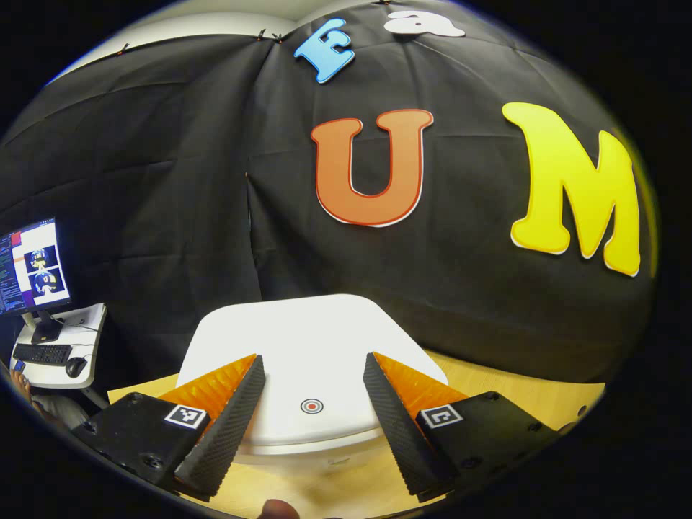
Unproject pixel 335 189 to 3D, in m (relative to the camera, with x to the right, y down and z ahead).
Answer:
(-0.021, -0.180, 0.505)

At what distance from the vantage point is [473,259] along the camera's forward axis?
1.198 ft

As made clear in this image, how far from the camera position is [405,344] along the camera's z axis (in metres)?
0.182

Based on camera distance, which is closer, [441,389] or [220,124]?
[441,389]

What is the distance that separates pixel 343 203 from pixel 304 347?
0.396 metres

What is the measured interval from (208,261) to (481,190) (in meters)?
0.769

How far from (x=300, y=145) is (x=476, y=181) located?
44.3 cm

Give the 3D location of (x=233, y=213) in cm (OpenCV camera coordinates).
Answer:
(-35.4, -16.9, 65.7)

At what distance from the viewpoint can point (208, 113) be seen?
1.663ft

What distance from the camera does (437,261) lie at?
409 millimetres

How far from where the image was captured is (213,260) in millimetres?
668

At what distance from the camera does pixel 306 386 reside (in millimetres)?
132

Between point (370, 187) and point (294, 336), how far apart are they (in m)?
0.377

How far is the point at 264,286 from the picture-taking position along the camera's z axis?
0.741 metres

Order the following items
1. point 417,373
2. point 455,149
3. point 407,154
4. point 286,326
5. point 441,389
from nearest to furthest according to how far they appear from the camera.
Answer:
1. point 441,389
2. point 417,373
3. point 286,326
4. point 455,149
5. point 407,154

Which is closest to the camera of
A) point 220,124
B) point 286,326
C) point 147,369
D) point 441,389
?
point 441,389

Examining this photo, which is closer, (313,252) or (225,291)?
(313,252)

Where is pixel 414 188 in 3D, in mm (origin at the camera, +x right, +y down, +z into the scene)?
(130, -151, 402)

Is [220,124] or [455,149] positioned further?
[220,124]

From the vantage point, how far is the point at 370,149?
434mm

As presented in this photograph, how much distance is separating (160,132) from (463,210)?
874 millimetres

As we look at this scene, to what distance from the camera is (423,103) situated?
33.9 centimetres

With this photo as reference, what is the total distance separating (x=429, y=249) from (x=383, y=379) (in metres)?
0.343
